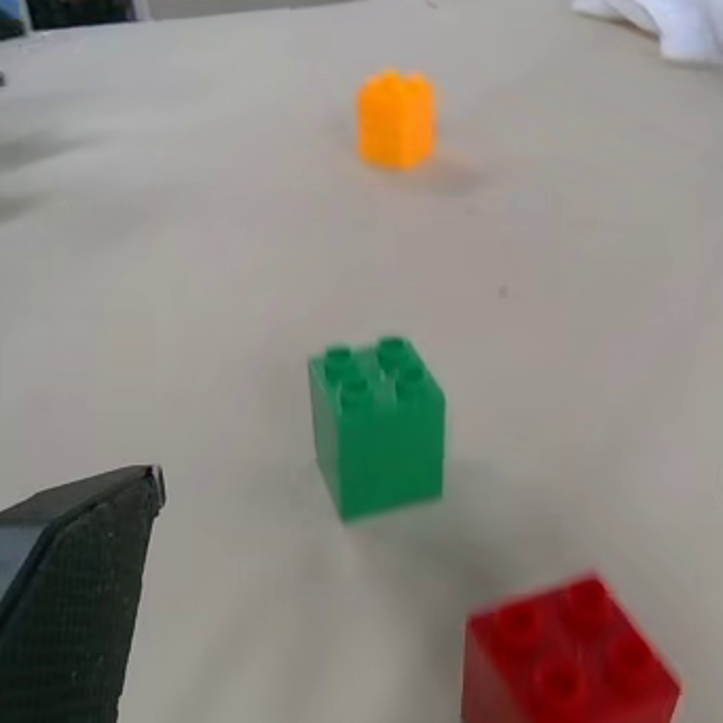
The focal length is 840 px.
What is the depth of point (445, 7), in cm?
76.4
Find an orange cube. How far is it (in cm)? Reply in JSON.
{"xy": [398, 119], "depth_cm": 42.3}
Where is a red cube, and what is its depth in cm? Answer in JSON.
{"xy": [571, 698], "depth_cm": 14.3}
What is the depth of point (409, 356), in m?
0.230
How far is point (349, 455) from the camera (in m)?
0.219
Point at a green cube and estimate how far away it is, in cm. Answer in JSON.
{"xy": [377, 428], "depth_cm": 21.6}
